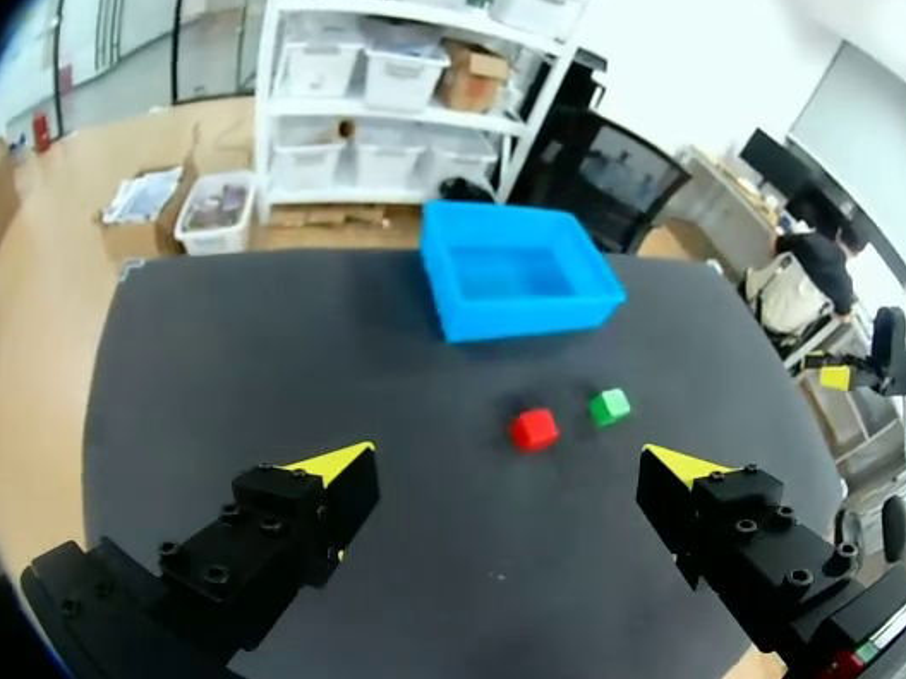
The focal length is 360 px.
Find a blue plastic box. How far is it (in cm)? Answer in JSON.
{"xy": [513, 270], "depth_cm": 50.4}
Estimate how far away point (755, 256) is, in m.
2.589
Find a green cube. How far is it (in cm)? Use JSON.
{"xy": [608, 407], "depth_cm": 37.8}
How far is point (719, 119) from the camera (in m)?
2.252
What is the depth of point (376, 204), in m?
1.512
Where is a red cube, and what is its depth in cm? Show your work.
Pixel: (532, 429)
Edge pixels: (512, 438), (554, 423)
Span in the image = sqrt((554 - 512)^2 + (438 - 423)^2) = 45 px
Physical span ≈ 4.3 cm
Depth = focal length * physical span / span in the image = 360 * 4.3 / 45 = 34.4 cm
